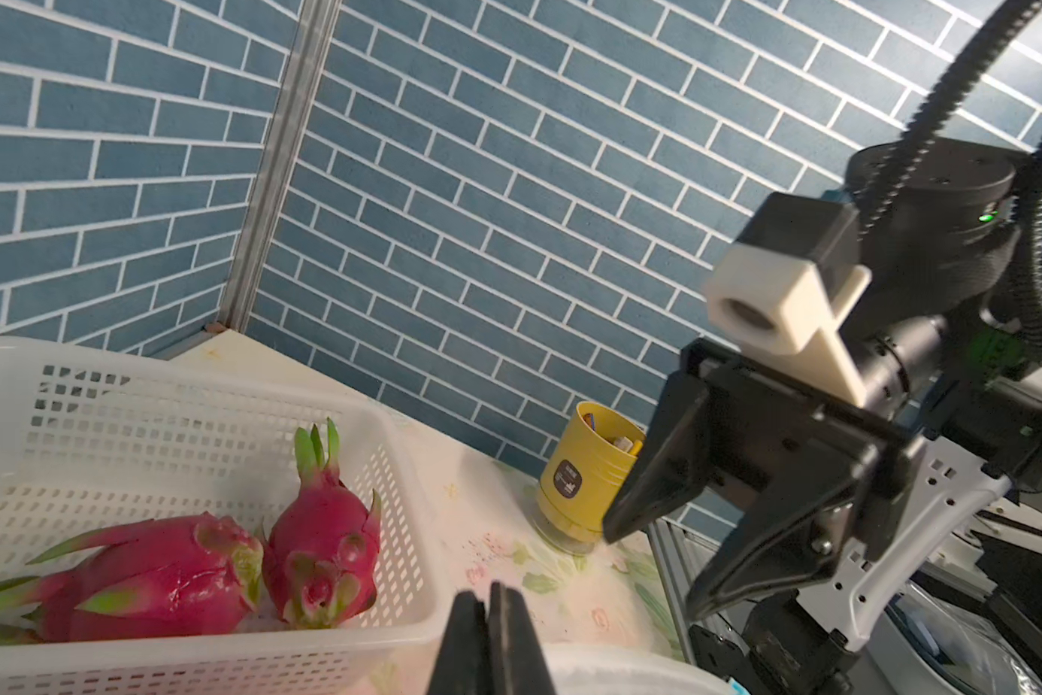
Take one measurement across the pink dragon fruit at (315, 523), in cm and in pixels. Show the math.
Physical size ≈ 8.0 cm
Edges: (277, 520), (381, 529)
Size in pixels = √((381 − 277)² + (529 − 520)²) = 104 px
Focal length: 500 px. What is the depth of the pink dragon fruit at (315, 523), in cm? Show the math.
Depth = focal length × physical size / size in pixels = 500 × 8.0 / 104 = 38.5 cm
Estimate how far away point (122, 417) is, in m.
0.441
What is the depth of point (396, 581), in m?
0.403
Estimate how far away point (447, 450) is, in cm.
72.7
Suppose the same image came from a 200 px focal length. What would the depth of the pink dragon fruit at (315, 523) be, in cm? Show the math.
Depth = focal length × physical size / size in pixels = 200 × 8.0 / 104 = 15.4 cm
